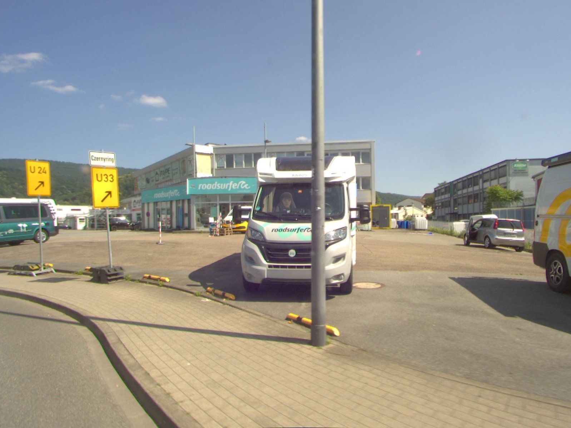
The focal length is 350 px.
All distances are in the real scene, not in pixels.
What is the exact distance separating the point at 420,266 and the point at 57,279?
9610mm

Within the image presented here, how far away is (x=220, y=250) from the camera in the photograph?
45.0ft

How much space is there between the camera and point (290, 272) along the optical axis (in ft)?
18.9

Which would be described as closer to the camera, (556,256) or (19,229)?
(556,256)

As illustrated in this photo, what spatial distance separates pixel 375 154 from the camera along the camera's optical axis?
45453 mm

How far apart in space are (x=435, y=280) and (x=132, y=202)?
83341 mm

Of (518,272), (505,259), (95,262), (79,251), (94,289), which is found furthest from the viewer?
(79,251)

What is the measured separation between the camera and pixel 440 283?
7.28 metres

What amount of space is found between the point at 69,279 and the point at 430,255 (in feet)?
37.5

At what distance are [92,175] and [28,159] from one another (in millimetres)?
2805

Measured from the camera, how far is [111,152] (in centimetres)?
852

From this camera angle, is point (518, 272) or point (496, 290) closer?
point (496, 290)

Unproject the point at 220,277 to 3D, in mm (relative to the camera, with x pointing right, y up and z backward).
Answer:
(-1533, -1438, -8323)

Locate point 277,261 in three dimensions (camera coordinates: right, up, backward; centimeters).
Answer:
(-13, -77, -589)

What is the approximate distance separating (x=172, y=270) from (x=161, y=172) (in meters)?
53.8

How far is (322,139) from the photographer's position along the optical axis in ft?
12.7

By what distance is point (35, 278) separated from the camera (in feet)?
30.2

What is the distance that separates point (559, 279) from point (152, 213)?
122 feet

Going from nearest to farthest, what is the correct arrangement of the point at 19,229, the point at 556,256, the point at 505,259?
the point at 556,256 → the point at 505,259 → the point at 19,229

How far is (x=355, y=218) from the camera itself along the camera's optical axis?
7760mm

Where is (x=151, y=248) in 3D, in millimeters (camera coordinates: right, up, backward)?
(-5311, -1312, -14123)

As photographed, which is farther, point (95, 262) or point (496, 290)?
point (95, 262)

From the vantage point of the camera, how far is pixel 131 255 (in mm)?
12504
